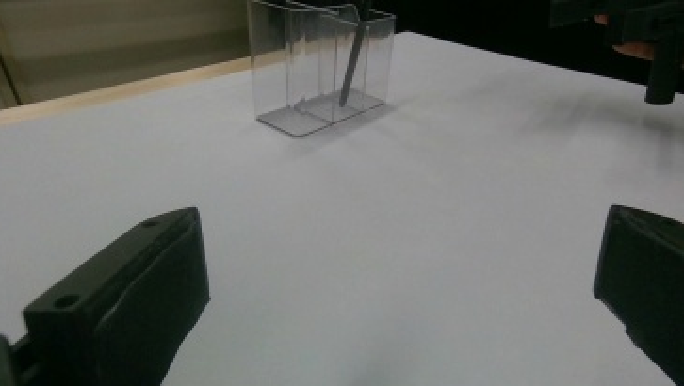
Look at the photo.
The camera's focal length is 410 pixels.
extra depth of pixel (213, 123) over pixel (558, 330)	17.1 centimetres
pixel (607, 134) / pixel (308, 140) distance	29.4 centimetres
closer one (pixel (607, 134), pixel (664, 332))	pixel (664, 332)
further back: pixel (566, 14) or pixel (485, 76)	pixel (485, 76)
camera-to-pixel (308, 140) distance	34.4 centimetres
